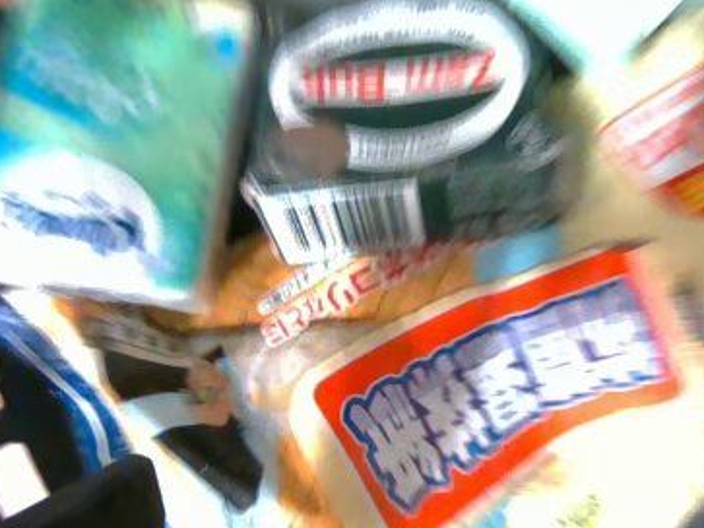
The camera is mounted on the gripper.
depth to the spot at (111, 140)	6.3 inches.
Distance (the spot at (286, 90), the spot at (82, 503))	4.3 inches.
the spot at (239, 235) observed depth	6.6 inches.
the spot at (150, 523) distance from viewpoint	4.0 inches.
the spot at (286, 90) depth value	6.5 inches.
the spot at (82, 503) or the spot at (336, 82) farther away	The spot at (336, 82).
